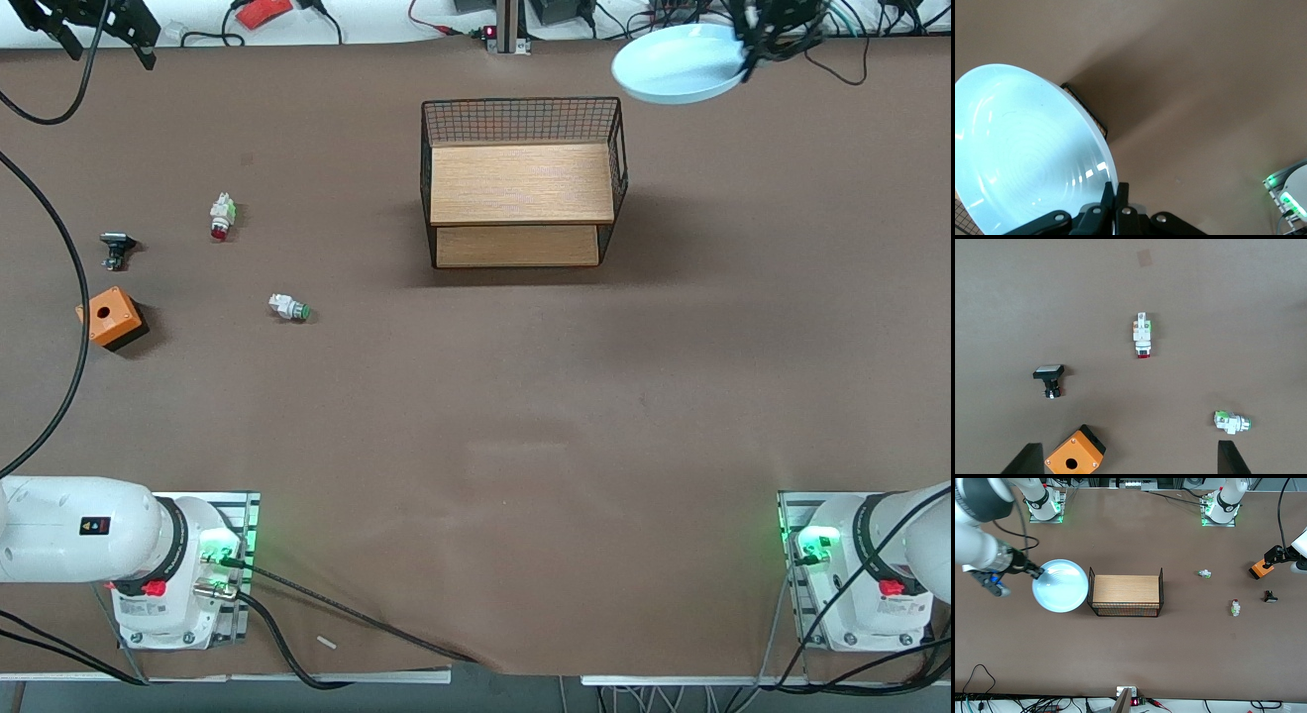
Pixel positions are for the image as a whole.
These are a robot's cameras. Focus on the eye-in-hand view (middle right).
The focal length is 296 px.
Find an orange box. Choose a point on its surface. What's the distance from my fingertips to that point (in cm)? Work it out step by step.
Where the fingertips would meet: at (1132, 448), depth ≈ 16.4 cm
Orange box: at (1074, 459), depth ≈ 52.7 cm
Forward = object depth - fingertip depth = 52.7 - 16.4 = 36.3 cm
Right of the fingertips ≈ -12.6 cm
Down from the fingertips ≈ 15.7 cm
Distance = √(forward² + right² + down²) = √(36.3² + (-12.6)² + 15.7²) = 41.5 cm
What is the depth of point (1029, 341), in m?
0.575
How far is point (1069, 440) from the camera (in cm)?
52.8
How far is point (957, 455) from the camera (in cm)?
61.1
